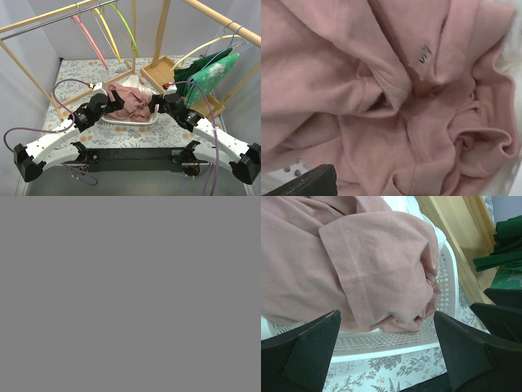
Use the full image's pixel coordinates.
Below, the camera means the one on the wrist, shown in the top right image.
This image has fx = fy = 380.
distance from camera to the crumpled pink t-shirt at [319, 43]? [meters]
0.220 m.

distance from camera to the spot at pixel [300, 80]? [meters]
0.217 m.

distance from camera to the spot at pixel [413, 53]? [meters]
0.227 m.

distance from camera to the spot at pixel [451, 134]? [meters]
0.237 m.

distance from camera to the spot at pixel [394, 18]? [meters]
0.220 m.

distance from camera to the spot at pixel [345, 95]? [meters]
0.222 m.

